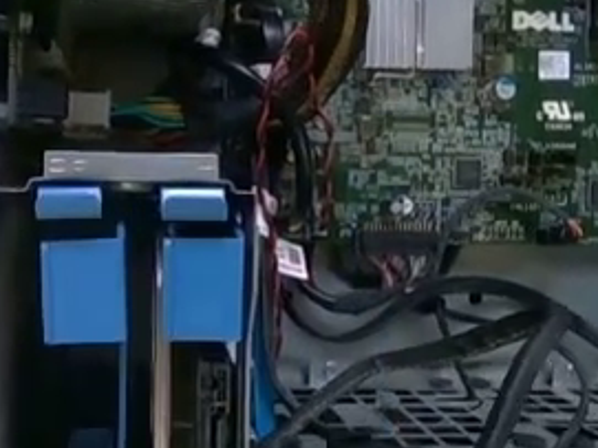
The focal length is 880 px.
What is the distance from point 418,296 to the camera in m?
0.375

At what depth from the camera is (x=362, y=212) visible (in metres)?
0.369

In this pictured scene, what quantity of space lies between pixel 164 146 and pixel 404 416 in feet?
0.471

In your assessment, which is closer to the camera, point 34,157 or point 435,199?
point 34,157

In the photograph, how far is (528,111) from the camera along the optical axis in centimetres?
38.2

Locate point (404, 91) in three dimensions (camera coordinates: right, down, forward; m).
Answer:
(0.042, -0.054, 0.369)

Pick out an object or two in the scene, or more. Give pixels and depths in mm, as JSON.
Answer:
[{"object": "disk", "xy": [195, 418], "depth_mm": 227}]

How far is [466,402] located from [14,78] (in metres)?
0.228

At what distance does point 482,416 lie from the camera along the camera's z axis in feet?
1.147

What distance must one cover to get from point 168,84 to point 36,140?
10.0 centimetres

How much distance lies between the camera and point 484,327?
38.8 cm

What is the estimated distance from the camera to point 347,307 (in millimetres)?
366

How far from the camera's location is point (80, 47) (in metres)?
0.334

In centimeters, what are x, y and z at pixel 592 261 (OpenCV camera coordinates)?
(12.6, 1.6, 40.7)

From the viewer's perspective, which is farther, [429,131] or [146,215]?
[429,131]

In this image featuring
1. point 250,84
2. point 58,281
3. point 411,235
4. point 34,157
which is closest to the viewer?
point 58,281

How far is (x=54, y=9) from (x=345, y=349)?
200 mm

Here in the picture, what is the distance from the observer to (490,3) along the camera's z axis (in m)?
0.374
